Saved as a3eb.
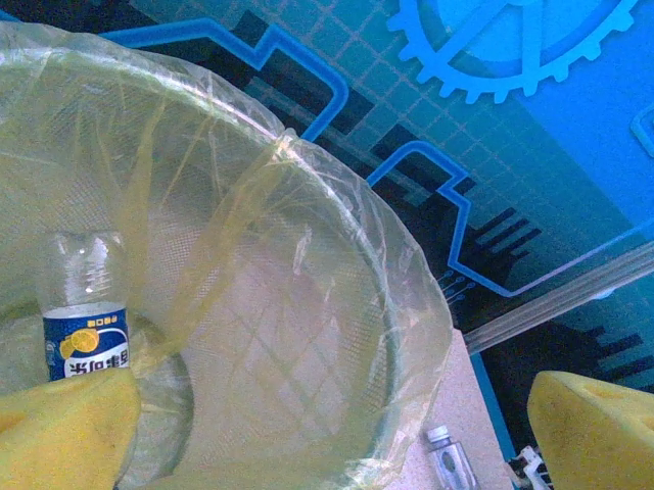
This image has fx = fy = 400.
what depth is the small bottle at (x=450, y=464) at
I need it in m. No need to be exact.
approximately 0.60 m
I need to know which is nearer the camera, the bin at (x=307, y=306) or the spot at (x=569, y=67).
the bin at (x=307, y=306)
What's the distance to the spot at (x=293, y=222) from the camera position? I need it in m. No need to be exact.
approximately 0.31 m
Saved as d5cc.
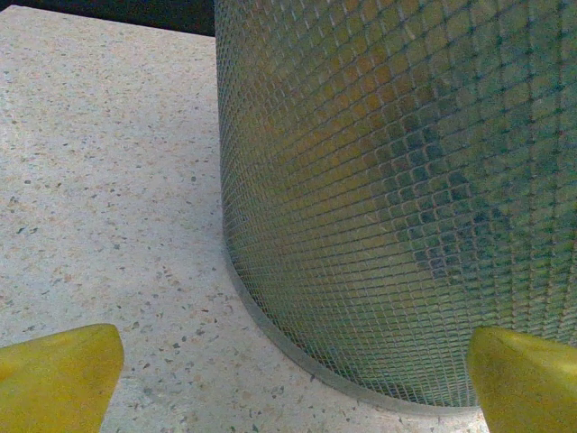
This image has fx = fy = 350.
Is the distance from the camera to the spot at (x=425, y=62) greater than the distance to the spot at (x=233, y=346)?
no
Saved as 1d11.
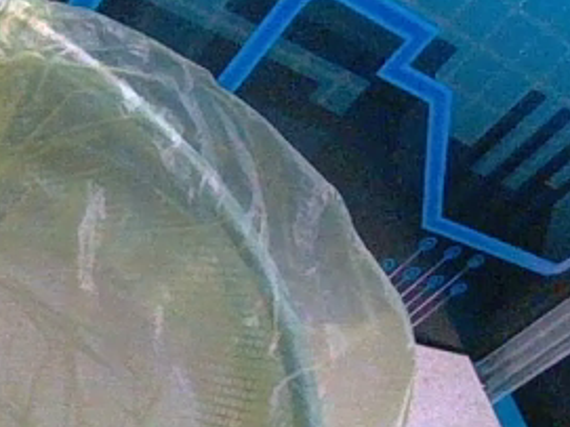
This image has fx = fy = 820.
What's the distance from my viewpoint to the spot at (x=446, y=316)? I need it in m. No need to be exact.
approximately 0.88 m
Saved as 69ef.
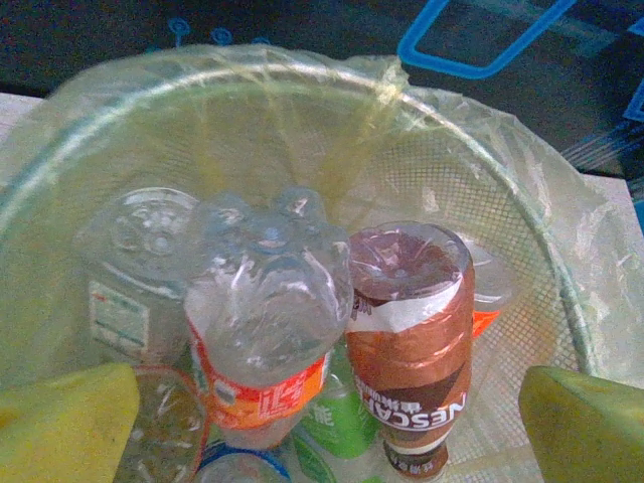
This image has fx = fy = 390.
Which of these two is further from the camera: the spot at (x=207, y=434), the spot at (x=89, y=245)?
the spot at (x=207, y=434)
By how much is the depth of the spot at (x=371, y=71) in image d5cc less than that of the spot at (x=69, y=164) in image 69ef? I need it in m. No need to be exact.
0.06 m
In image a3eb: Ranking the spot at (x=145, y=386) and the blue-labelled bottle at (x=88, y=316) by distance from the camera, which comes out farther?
the spot at (x=145, y=386)
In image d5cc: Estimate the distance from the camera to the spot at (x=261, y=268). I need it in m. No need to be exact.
approximately 0.15 m
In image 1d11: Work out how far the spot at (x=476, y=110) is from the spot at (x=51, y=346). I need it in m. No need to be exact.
approximately 0.43 m
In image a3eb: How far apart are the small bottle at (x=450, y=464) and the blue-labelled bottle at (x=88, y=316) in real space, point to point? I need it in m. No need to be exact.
approximately 0.55 m
